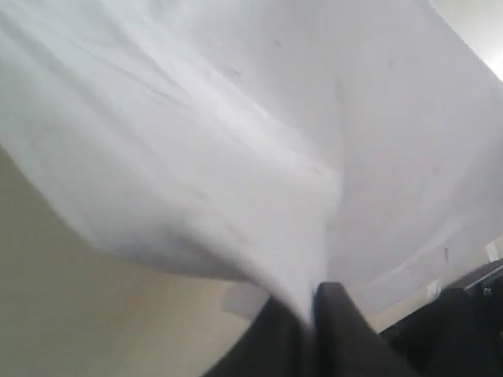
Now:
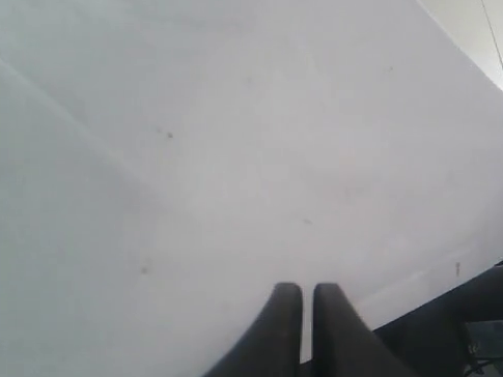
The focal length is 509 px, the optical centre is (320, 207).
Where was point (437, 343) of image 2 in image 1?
[470, 355]
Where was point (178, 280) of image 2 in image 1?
[201, 314]
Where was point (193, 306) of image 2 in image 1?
[217, 342]
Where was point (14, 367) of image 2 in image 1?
out of view
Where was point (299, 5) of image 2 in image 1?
out of view
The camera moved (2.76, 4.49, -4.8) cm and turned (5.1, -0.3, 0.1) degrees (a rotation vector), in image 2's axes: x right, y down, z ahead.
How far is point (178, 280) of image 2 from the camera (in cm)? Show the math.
In image 1: (201, 314)
Lens distortion: small
Without the rotation = (201, 314) rotated by (-5.1, 0.3, -0.1) degrees = (201, 362)
Parallax in y = 362 - 280 = 82 px
Pixels from centre = 362 - 207 = 155 px
Depth = (focal length · move down - pixels from centre · move ahead) / parallax = (509 · 4.49 - 155 · (-4.8)) / 82 = (2285.41 - (-744)) / 82 = 3029.41 / 82 = 36.9 cm
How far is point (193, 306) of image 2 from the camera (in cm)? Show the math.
In image 1: (217, 342)
Lens distortion: small
Without the rotation = (217, 342) rotated by (-5.1, 0.3, -0.1) degrees = (217, 392)
Parallax in y = 392 - 306 = 86 px
Pixels from centre = 392 - 207 = 185 px
Depth = (focal length · move down - pixels from centre · move ahead) / parallax = (509 · 4.49 - 185 · (-4.8)) / 86 = (2285.41 - (-888)) / 86 = 3173.41 / 86 = 36.9 cm
